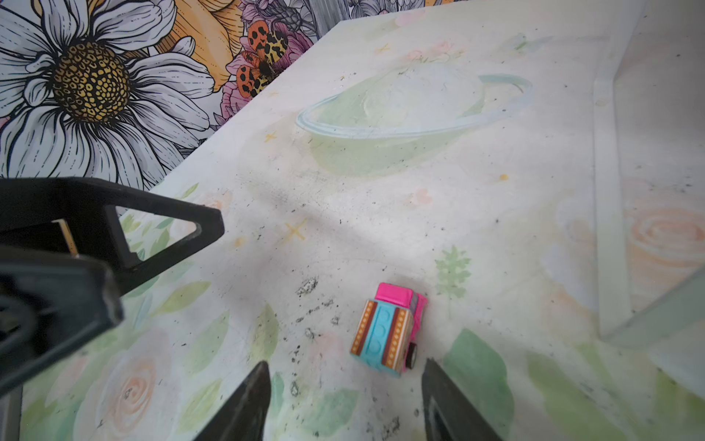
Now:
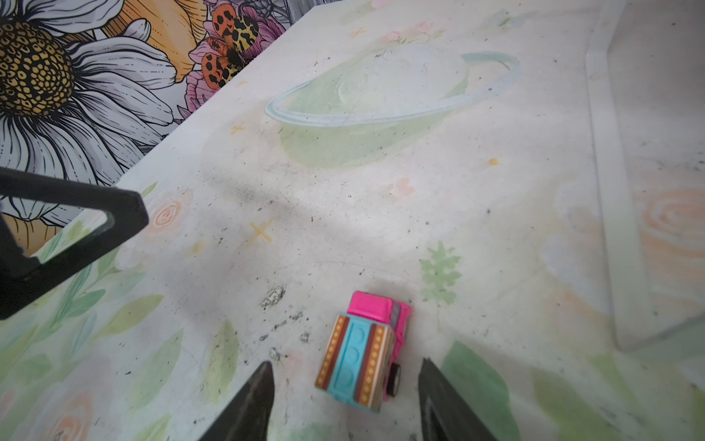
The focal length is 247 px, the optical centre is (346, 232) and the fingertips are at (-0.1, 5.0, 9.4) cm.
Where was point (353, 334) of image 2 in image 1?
[381, 314]
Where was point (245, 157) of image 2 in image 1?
[278, 164]
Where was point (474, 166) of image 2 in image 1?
[486, 180]
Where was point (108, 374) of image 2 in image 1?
[167, 345]
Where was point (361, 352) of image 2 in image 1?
[387, 328]
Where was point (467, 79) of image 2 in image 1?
[483, 100]
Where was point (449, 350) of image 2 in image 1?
[458, 335]
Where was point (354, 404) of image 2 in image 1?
[381, 367]
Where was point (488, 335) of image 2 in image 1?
[491, 324]
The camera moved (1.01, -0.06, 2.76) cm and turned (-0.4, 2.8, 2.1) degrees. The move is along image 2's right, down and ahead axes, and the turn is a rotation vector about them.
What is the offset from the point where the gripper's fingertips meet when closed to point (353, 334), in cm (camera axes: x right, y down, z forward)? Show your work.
Match in image 1: (381, 314)
Lens distortion: small
Corrected for the turn = (381, 314) rotated by (0.4, -2.8, -2.1) degrees = (372, 311)
Shift in y = 311 - 334 = -23 px
Pixels from centre = 311 - 232 = 79 px
Depth = (focal length * move down - pixels from centre * move ahead) / shift = (247 * (-0.06) - 79 * 2.76) / (-23) = (-14.82 - 218.04) / (-23) = -232.86 / (-23) = 10.1 cm
Right of the camera ≈ 0.3 cm
Down from the camera ≈ 3.9 cm
From the fingertips = (right, down, depth) - fingertips = (0.3, 3.9, 10.1) - (-0.1, 5.0, 9.4) = (0.4, -1.1, 0.7) cm
Would closing now pinch that exact spot? maybe
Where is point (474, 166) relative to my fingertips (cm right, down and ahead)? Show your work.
Match in image 1: (486, 180)
Lens distortion: small
Corrected for the turn = (486, 180) rotated by (0.4, -2.8, -2.1) degrees = (469, 175)
Shift in y = 175 - 166 = 9 px, too small to triangulate
Estimated depth ≈ 16.7 cm
Right of the camera ≈ 8.7 cm
Down from the camera ≈ -4.2 cm
From the fingertips = (right, down, depth) - fingertips = (8.7, -4.2, 16.7) - (-0.1, 5.0, 9.4) = (8.8, -9.2, 7.3) cm
Would closing now pinch that exact spot? no
